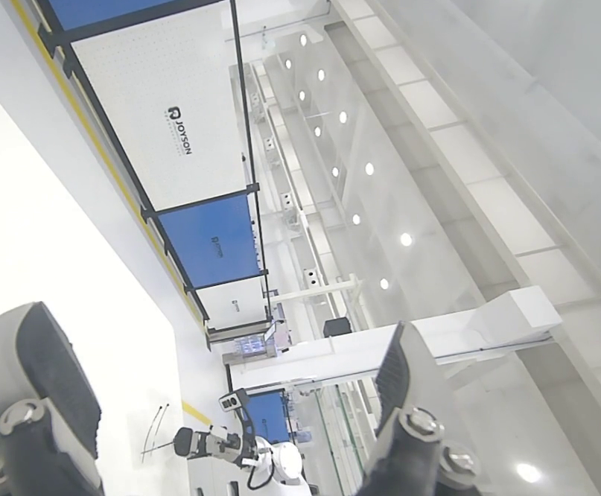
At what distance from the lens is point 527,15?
380.2 centimetres

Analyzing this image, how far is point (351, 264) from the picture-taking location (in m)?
5.255

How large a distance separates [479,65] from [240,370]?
4.098 metres

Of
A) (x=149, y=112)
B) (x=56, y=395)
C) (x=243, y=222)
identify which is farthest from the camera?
(x=243, y=222)

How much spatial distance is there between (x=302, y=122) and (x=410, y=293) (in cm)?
341.4

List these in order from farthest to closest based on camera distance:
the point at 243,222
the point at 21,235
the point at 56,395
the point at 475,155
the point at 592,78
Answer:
the point at 475,155 → the point at 592,78 → the point at 243,222 → the point at 21,235 → the point at 56,395

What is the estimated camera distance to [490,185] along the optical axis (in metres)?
4.061

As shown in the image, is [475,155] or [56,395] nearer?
[56,395]

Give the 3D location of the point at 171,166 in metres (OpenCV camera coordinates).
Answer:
(-0.738, -0.454, 1.809)

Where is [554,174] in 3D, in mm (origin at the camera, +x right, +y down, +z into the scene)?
(2180, -609, 3793)

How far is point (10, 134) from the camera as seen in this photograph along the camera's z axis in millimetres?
333

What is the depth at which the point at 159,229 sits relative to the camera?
6.755 ft

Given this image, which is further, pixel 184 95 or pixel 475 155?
pixel 475 155

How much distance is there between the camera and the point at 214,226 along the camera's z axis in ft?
7.181

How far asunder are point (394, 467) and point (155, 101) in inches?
71.60

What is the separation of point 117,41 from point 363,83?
4681mm

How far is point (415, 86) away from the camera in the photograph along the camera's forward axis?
184.27 inches

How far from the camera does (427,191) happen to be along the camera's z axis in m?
4.665

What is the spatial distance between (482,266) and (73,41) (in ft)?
13.359

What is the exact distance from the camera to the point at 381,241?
192.00 inches

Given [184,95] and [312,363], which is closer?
[184,95]

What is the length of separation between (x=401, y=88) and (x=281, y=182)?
1800mm

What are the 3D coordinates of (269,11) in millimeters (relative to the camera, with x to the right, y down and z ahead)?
(-578, -3418, 5368)
